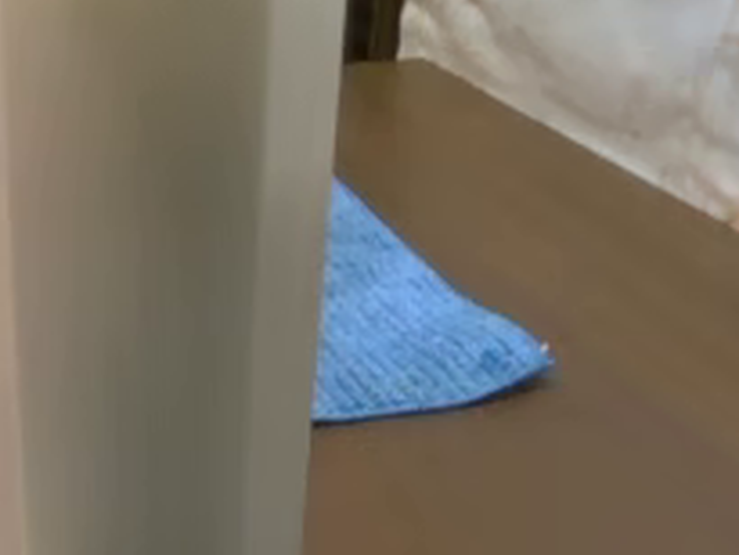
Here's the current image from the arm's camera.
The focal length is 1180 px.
Q: What's the distance to the point at (711, 55) from the camera position in millimeters?
A: 694
Q: what is distance between the point at (254, 59) and the point at (23, 326)
Measure in millimeters.
A: 20
Q: For this image, determine the depth of the point at (232, 12). Measure in millimeters.
A: 61
Q: the depth at the point at (668, 171) in millimeters?
A: 736
